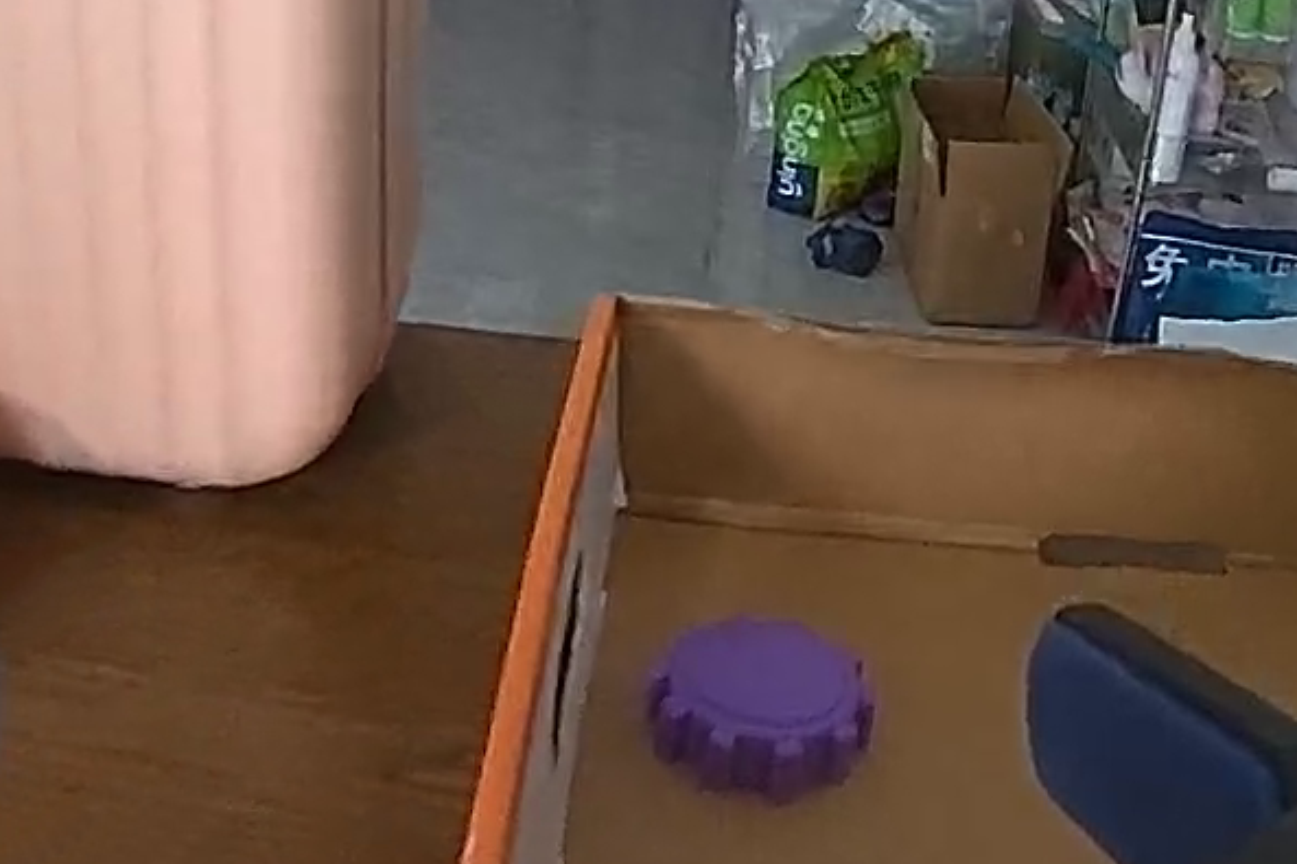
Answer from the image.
### Relative to the open cardboard box near (1094, 449), where is the purple gear-shaped cap near (760, 705) along the camera's left/right, up/down and forward/back axes? Use mm.
Left 106 mm, down 47 mm and back 74 mm.

### Would the purple gear-shaped cap near (760, 705) be too wide to fit between fingers spread 73 mm apart? True or false?
False.

